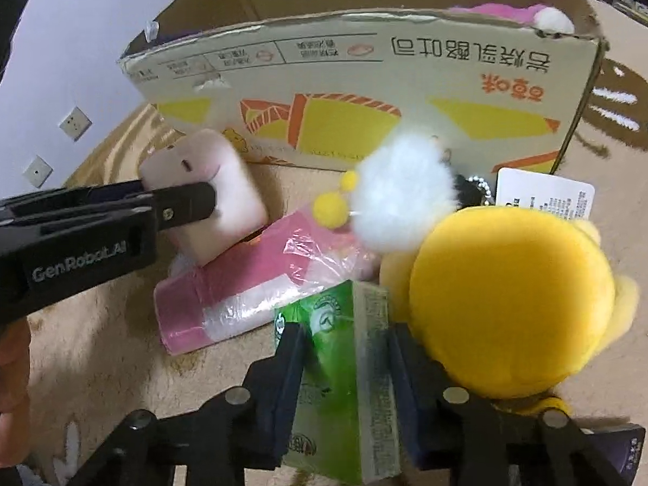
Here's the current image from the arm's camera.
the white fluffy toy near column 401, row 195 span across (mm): 53
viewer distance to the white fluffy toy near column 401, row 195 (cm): 14.0
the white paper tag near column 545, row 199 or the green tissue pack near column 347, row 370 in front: green tissue pack
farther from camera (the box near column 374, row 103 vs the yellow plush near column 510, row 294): box
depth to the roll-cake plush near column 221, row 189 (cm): 16.0
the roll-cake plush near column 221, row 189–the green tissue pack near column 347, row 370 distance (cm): 11.0
